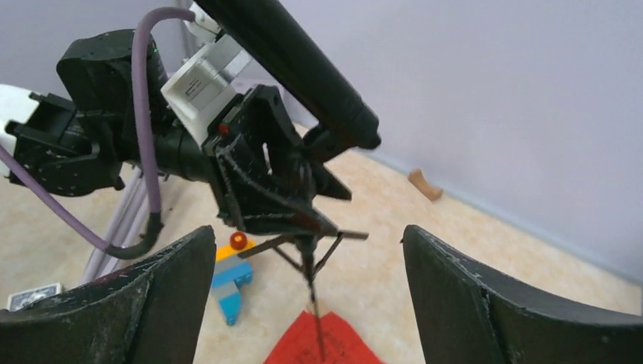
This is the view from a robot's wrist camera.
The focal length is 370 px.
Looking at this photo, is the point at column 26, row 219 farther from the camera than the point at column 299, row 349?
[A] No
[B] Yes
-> B
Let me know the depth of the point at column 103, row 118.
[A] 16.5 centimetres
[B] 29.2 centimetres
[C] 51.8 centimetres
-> B
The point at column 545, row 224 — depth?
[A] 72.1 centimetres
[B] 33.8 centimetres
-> A
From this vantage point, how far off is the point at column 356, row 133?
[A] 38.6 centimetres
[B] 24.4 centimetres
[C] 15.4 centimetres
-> B
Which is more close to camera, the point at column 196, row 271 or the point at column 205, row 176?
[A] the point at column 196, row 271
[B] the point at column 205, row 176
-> A
